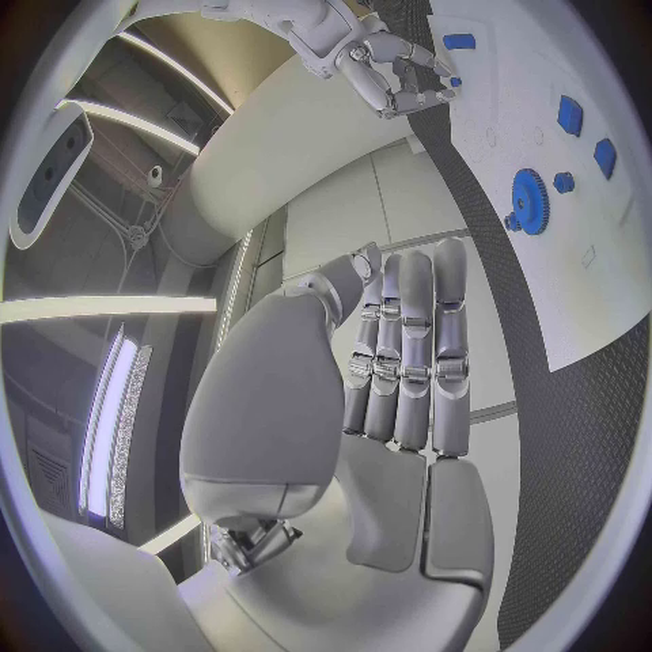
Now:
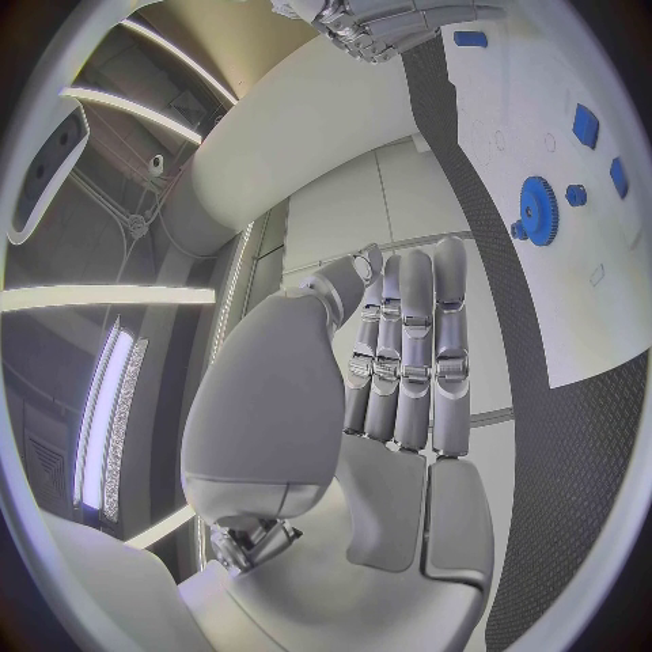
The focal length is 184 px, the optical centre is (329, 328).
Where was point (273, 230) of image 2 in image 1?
[272, 237]
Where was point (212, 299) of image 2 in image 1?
[213, 307]
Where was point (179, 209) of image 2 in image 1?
[179, 219]
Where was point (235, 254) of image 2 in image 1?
[235, 262]
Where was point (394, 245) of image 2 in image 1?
[393, 246]
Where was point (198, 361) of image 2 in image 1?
[201, 370]
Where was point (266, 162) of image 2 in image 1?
[264, 170]
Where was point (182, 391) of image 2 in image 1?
[185, 401]
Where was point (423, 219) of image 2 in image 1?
[420, 219]
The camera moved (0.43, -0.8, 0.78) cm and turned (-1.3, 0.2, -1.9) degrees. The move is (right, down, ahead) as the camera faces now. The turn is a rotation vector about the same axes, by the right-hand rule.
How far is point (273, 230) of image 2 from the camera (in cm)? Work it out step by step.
Match in image 1: (272, 237)
Lens distortion: too large to triangulate
Estimated depth ≈ 197.1 cm
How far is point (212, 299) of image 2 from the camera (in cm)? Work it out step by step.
Match in image 1: (213, 307)
Lens distortion: too large to triangulate
Estimated depth ≈ 140.2 cm
